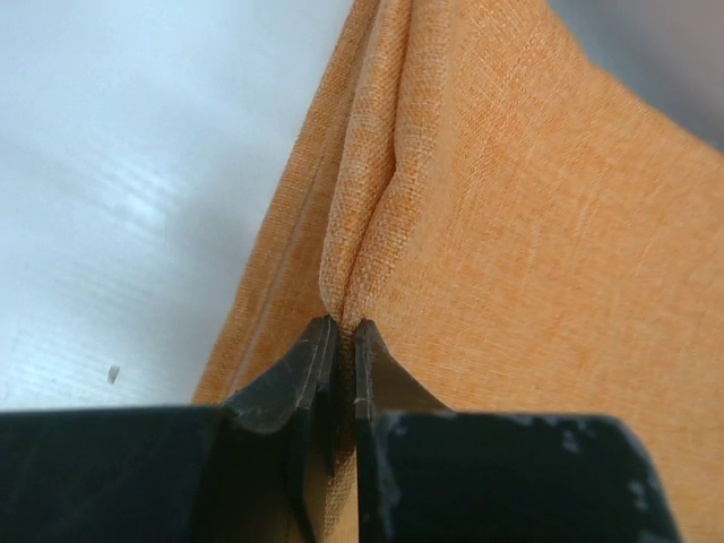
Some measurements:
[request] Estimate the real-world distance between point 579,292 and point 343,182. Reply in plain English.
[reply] Between point 579,292 and point 343,182, the distance is 17.0 centimetres.
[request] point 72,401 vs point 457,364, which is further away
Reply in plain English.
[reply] Between point 457,364 and point 72,401, the one that lies farther from the camera is point 457,364.
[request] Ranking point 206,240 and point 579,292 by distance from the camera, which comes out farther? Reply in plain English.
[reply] Comparing point 206,240 with point 579,292, the object at greater depth is point 579,292.
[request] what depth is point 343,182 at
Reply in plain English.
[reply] Looking through the camera, point 343,182 is about 15.2 centimetres away.
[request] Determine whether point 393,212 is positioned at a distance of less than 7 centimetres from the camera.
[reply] No
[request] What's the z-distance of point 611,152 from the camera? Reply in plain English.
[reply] From the lens, point 611,152 is about 24.9 centimetres away.
